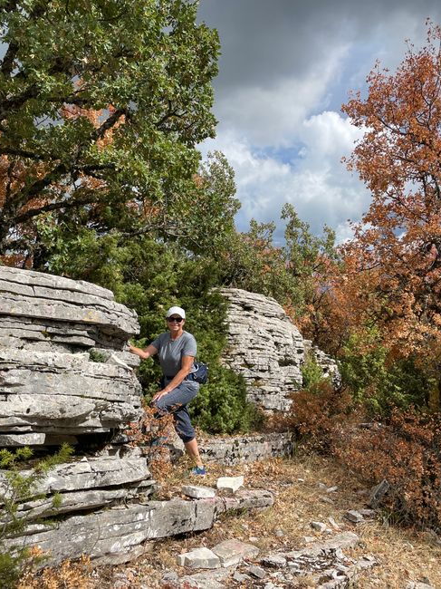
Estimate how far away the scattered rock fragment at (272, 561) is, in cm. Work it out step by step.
Edges: (260, 562), (286, 559)
Real span ≈ 31.4 cm
Apparent span = √((286 − 260)² + (562 − 559)²) = 26 px
Focal length ≈ 500 px
Distance from the camera = focal length × real span ÷ apparent span = 500 × 31.4 ÷ 26 = 603.8 cm
